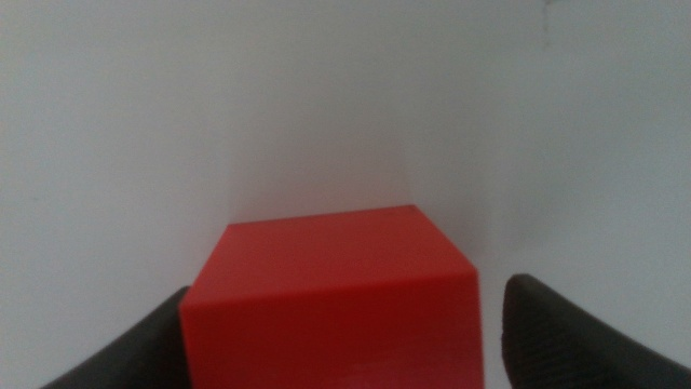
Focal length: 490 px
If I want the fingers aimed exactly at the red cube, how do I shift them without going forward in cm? Left: 0.7cm, up: 1.9cm
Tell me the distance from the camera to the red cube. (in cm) 9.4cm
